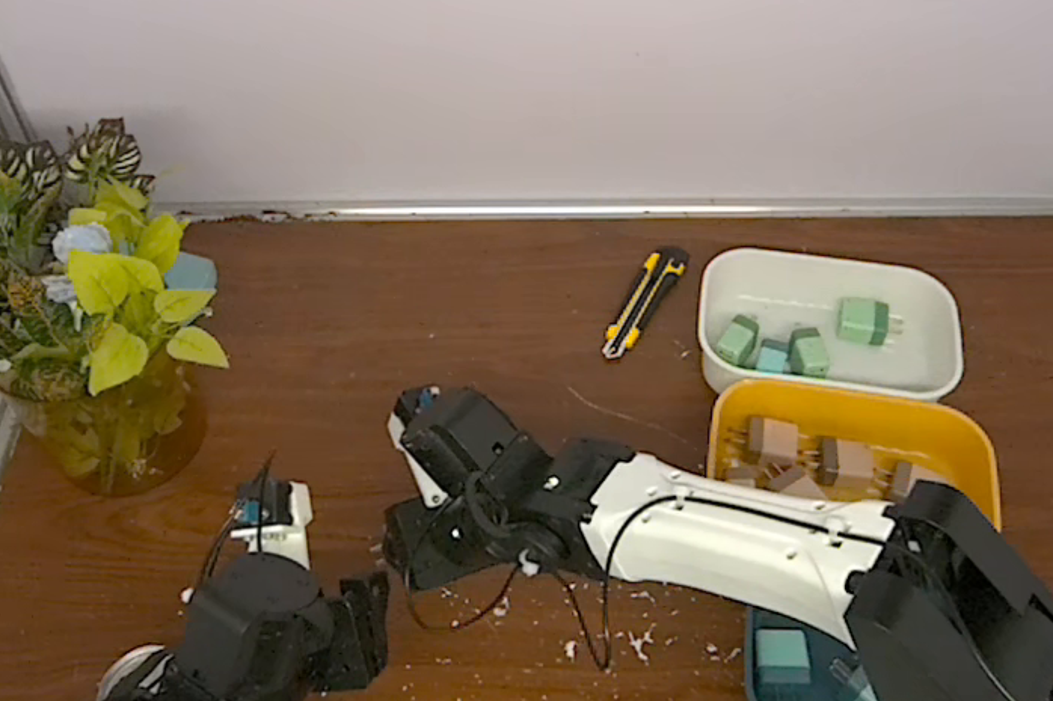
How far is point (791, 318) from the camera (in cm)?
111.3
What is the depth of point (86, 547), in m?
0.98
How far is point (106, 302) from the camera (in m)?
0.84
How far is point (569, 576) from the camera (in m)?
0.68
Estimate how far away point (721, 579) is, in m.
0.59
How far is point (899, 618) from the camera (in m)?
0.50
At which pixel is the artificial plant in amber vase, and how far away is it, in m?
(83, 297), 0.819 m
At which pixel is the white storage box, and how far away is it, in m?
(815, 320), 1.111 m
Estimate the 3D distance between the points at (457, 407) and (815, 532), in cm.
25.0
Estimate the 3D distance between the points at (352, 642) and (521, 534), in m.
0.14
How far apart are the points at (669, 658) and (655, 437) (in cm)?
21.9
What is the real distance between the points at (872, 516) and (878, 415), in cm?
47.5
